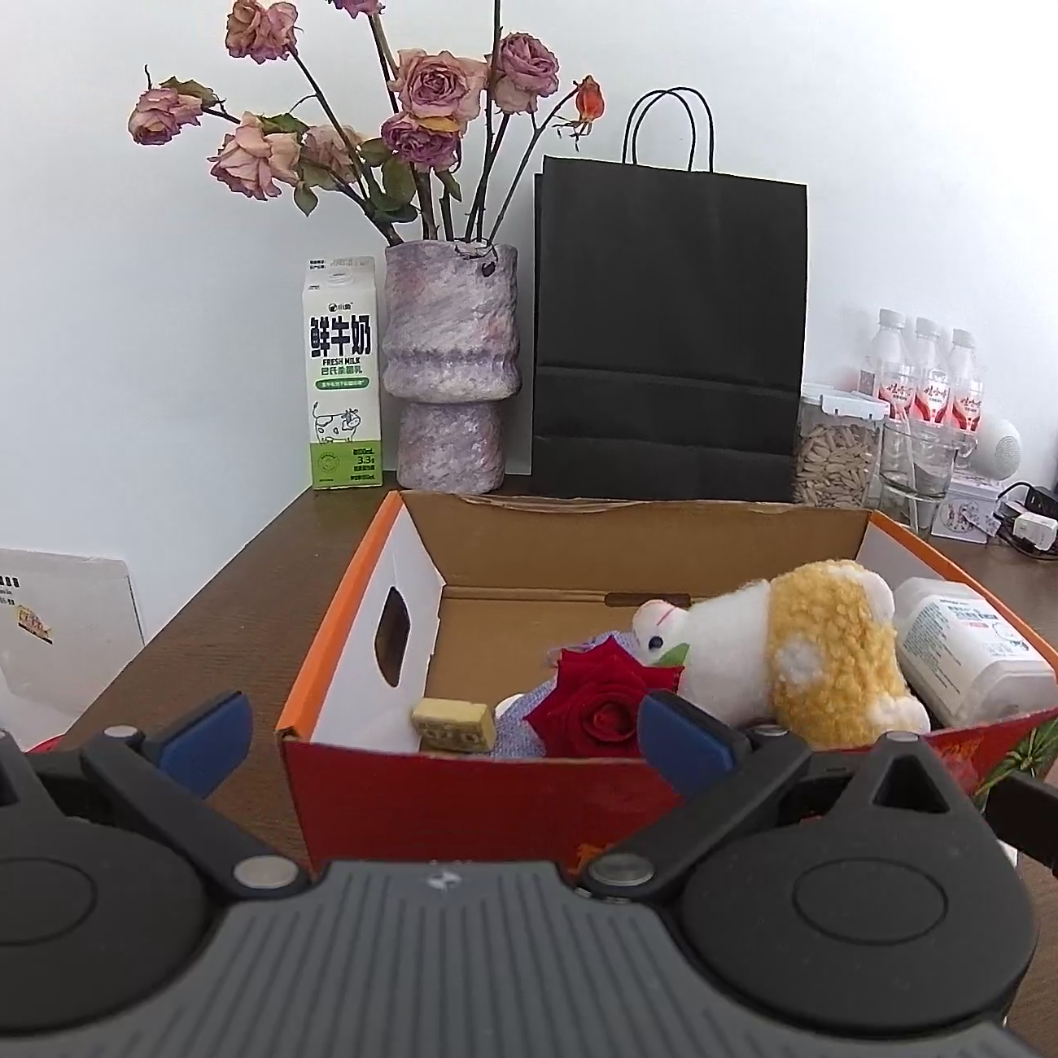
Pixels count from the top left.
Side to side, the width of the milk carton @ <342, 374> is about 0.07 meters.
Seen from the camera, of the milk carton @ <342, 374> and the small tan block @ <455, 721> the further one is the milk carton.
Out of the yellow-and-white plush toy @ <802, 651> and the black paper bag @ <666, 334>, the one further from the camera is the black paper bag.
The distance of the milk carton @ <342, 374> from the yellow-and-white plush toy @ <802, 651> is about 0.49 meters.
